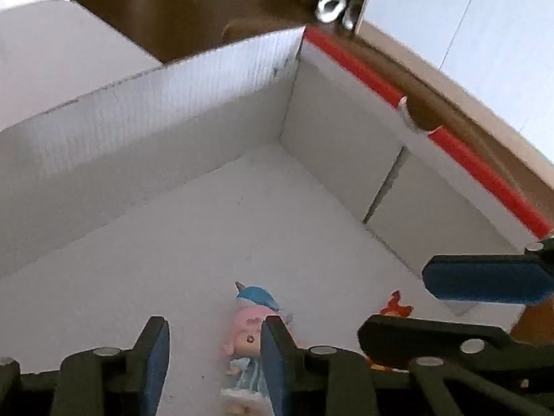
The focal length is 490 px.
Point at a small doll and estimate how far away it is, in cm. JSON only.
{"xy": [243, 393], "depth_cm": 23.3}
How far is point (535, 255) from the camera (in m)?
0.150
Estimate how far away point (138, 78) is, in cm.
25.2
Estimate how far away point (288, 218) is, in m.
0.340
